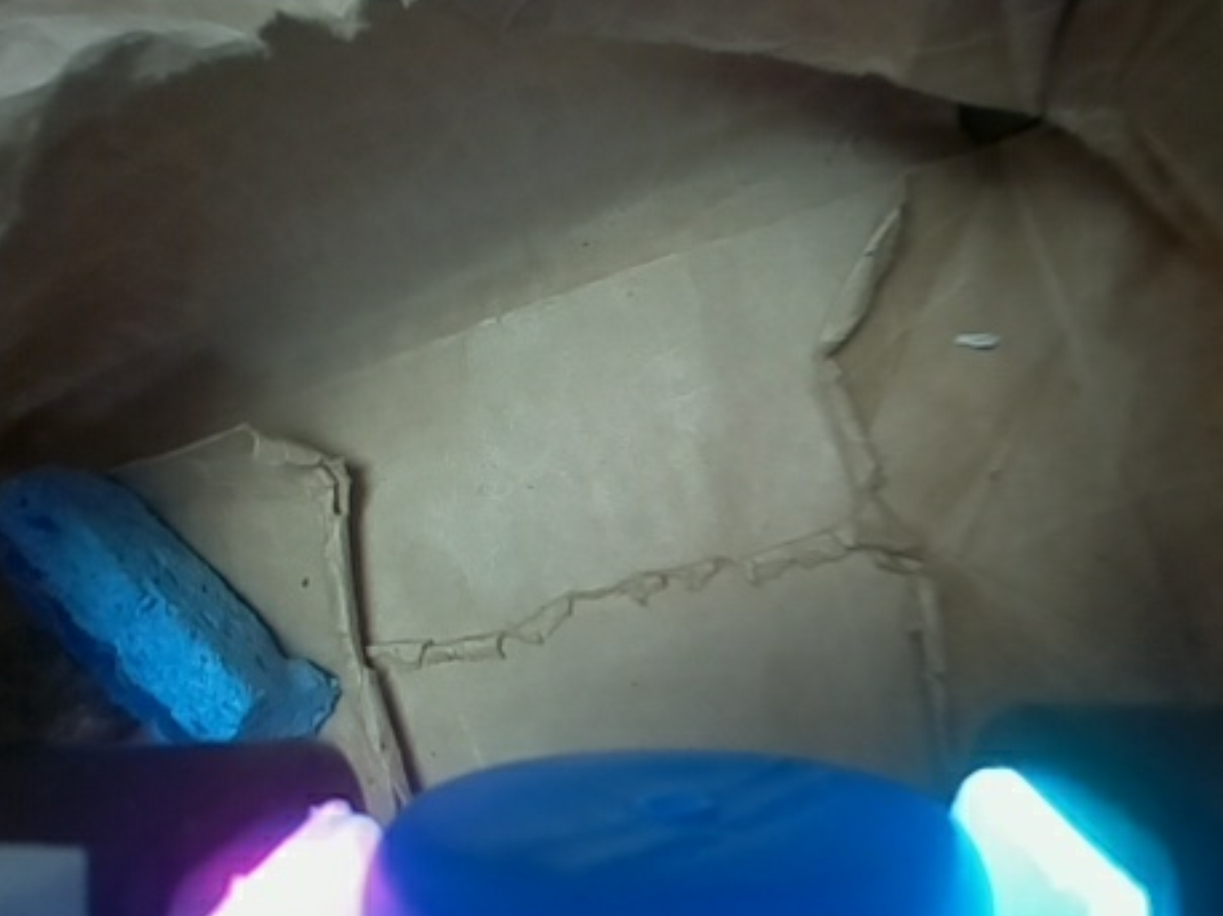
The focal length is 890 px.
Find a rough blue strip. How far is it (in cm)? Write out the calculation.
Position in the image: (132, 604)
Endpoints: (93, 678), (202, 560)
Apparent size = √((202 − 93)² + (678 − 560)²) = 161 px
Physical size ≈ 3.0 cm
Depth = focal length × physical size / apparent size = 890 × 3.0 / 161 = 16.6 cm
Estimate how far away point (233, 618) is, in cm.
17.3
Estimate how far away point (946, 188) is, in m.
0.166
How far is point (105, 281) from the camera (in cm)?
16.1
